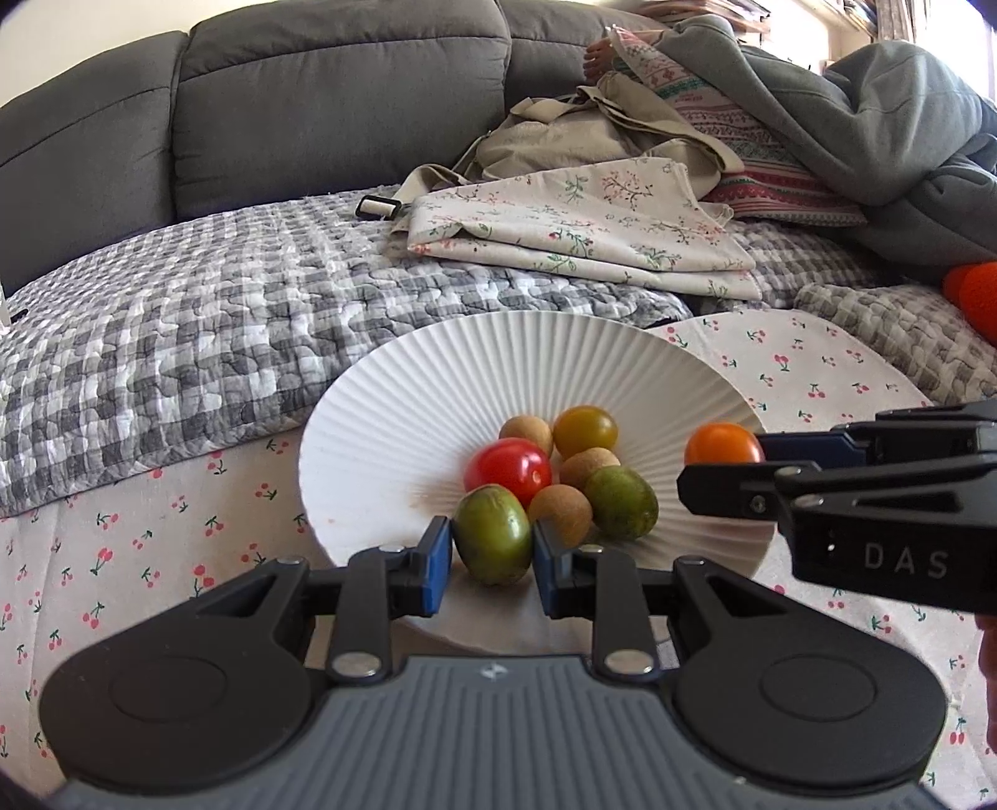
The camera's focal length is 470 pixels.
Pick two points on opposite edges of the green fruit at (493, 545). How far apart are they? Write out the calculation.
Actual size ≈ 3.3 cm
Endpoints: (485, 485), (499, 584)
Size in the image = √((499 − 485)² + (584 − 485)²) = 100 px
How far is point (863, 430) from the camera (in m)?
0.13
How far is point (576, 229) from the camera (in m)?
0.35
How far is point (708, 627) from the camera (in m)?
0.07
